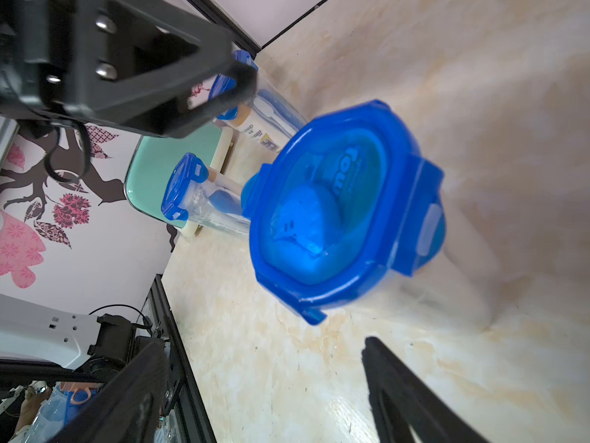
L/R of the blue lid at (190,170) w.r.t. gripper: left
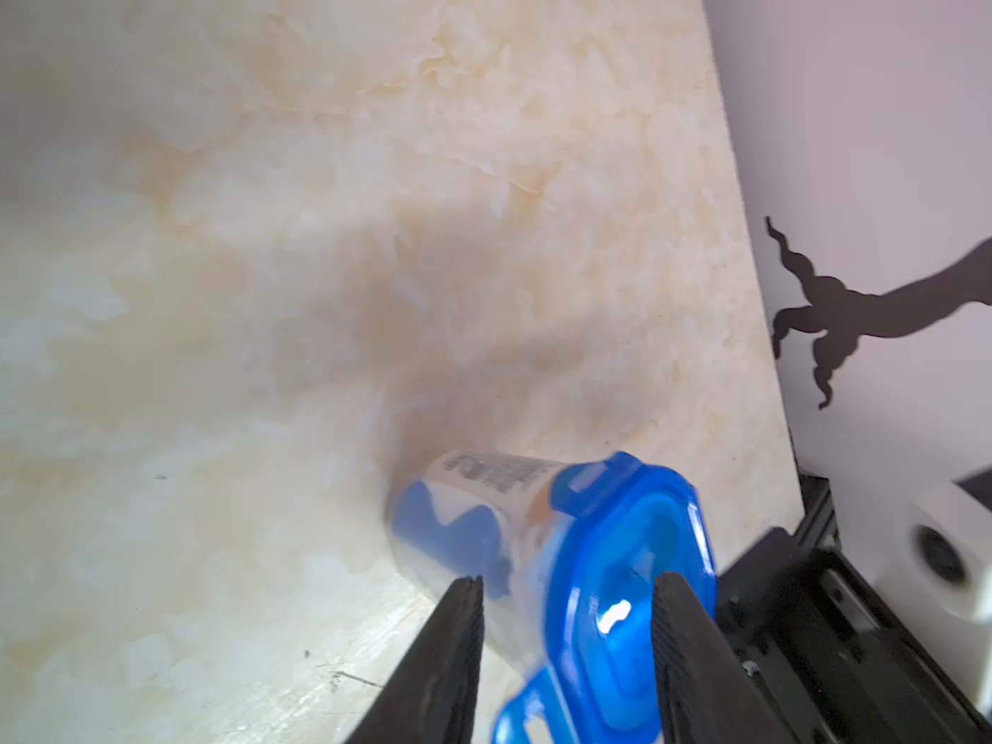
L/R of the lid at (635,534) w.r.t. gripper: right
